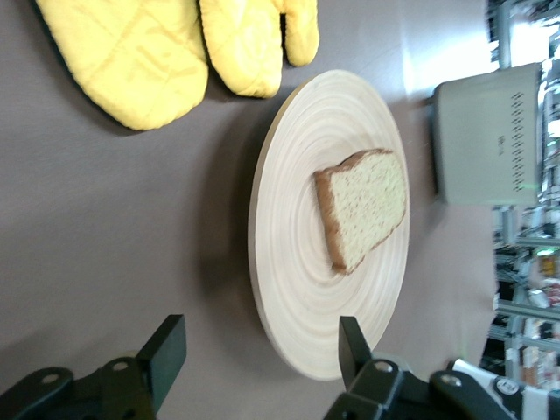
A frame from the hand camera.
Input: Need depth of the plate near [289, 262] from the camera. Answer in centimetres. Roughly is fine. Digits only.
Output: 30
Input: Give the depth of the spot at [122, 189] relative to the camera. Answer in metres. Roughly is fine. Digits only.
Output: 0.21
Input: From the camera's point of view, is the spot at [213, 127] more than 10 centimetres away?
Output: Yes.
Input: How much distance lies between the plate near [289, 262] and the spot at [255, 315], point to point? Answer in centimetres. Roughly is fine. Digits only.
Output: 5
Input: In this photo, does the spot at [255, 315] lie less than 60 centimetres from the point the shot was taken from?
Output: Yes.
